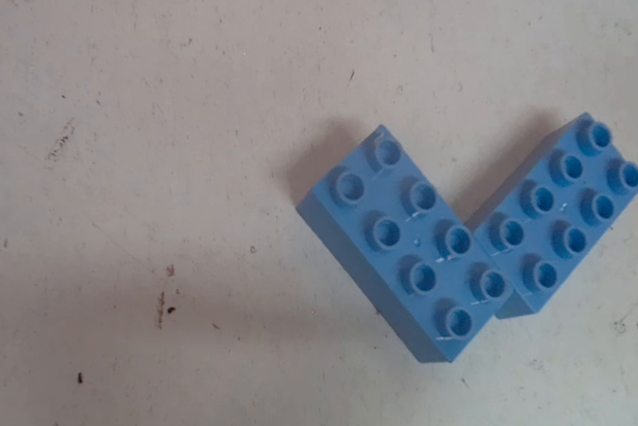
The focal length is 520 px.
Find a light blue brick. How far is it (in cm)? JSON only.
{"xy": [375, 209], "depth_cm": 15.4}
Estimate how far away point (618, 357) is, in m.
0.190
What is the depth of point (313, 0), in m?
0.181
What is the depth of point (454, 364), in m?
0.175
